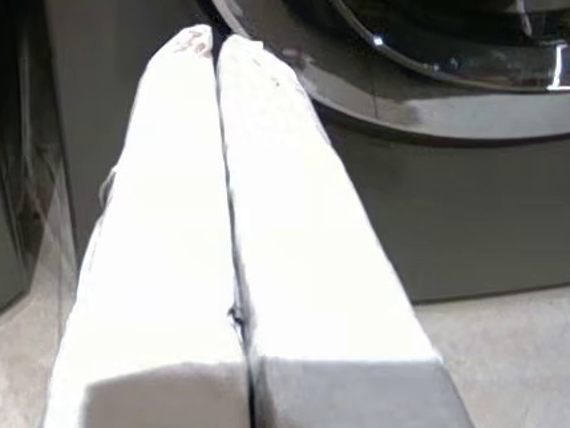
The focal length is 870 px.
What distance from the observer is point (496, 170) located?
72.5 cm

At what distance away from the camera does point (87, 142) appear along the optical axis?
0.64 metres

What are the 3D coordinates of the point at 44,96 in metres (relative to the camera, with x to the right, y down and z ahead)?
(-0.197, -0.095, 0.681)

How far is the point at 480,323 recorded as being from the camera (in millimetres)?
938

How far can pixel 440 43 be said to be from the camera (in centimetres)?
57.3

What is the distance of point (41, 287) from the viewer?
0.88 meters

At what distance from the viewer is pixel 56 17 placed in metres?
0.54

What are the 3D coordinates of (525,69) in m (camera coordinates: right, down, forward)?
(0.157, -0.098, 0.609)

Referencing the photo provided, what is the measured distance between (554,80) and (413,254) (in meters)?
0.25

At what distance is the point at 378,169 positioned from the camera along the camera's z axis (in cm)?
69.4

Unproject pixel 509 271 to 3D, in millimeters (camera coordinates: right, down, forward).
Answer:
(210, 53, 899)

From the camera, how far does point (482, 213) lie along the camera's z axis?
783mm

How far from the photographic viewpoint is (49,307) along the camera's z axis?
0.87 meters
